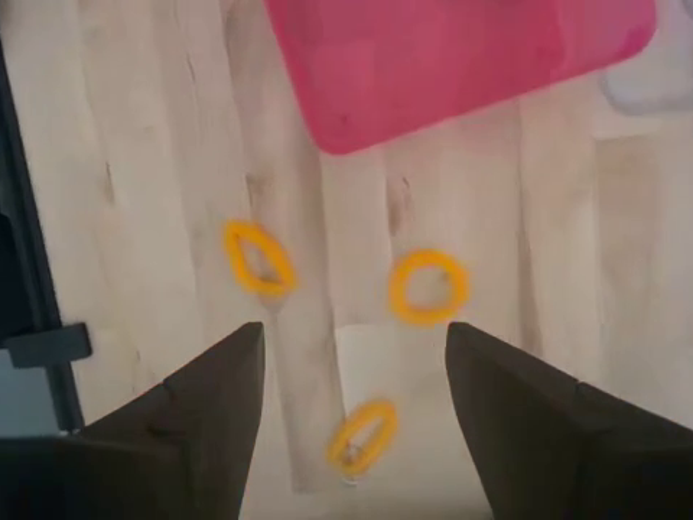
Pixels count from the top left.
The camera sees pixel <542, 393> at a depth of 3in.
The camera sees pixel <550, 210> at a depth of 13in.
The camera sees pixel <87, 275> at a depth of 13in.
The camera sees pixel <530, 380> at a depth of 3in.
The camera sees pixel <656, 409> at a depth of 14in.
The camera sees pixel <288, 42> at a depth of 12in.
